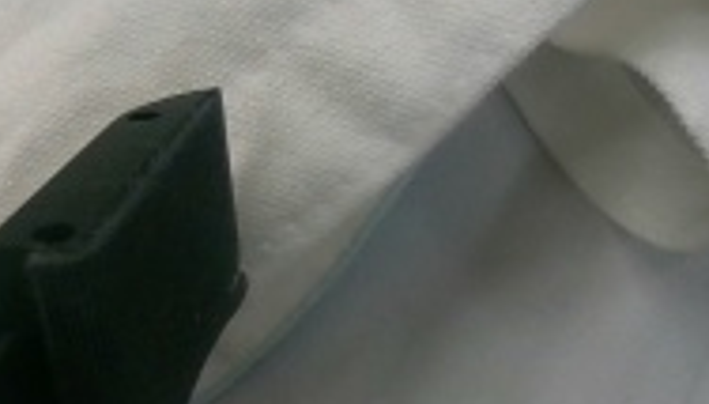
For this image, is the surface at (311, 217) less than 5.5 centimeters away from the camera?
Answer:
no
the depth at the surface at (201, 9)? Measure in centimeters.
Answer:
Roughly 10.9 centimeters from the viewpoint.
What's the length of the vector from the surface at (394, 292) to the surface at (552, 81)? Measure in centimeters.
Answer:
Close to 5.3 centimeters.
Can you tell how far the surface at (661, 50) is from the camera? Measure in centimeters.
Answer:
11.4 centimeters.
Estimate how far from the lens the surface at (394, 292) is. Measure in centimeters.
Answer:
14.7 centimeters.
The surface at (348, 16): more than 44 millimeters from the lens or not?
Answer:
yes
